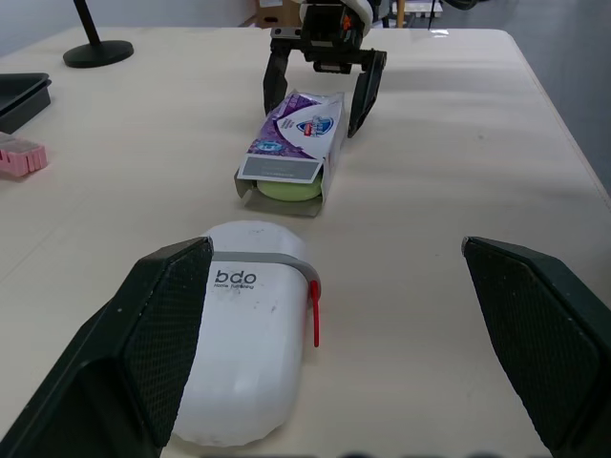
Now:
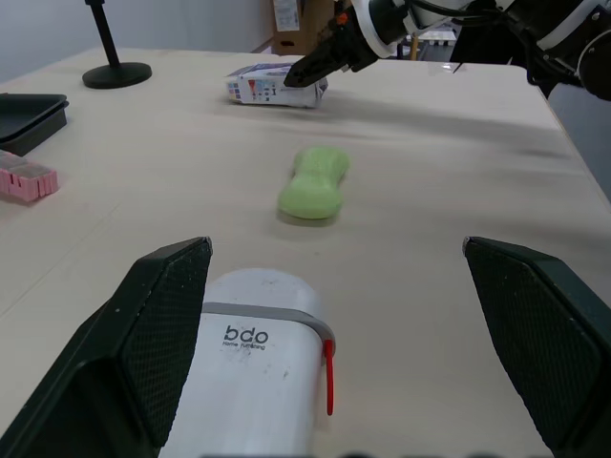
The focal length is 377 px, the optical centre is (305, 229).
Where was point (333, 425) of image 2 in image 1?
[320, 359]
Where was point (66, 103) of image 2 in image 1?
[48, 82]
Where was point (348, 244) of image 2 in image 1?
[334, 202]
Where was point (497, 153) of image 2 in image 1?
[478, 112]
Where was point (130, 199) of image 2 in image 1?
[119, 171]
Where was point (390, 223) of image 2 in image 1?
[374, 181]
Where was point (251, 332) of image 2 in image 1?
[240, 274]
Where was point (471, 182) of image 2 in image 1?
[452, 140]
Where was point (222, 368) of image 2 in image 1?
[214, 306]
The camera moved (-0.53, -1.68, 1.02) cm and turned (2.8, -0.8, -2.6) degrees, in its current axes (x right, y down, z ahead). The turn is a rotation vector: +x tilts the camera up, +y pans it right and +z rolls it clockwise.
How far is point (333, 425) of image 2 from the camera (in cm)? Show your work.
In image 1: (320, 359)
Lens distortion: small
With the camera's turn undone = (320, 359) rotated by (-2.8, 0.8, 2.6) degrees = (319, 381)
Parallax in y = 381 − 425 = -44 px
Pixels from centre = 381 − 229 = 152 px
Depth = (focal length × move down − pixels from centre × move ahead) ÷ parallax = (377 × (-1.68) − 152 × 1.02) ÷ (-44) = (-633.36 − 155.04) ÷ (-44) = -788.4 ÷ (-44) = 17.9 cm
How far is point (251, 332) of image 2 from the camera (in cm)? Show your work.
In image 1: (240, 274)
Lens distortion: small
With the camera's turn undone = (240, 274) rotated by (-2.8, 0.8, 2.6) degrees = (243, 290)
Parallax in y = 290 − 332 = -42 px
Pixels from centre = 290 − 229 = 61 px
Depth = (focal length × move down − pixels from centre × move ahead) ÷ parallax = (377 × (-1.68) − 61 × 1.02) ÷ (-42) = (-633.36 − 62.22) ÷ (-42) = -695.58 ÷ (-42) = 16.6 cm
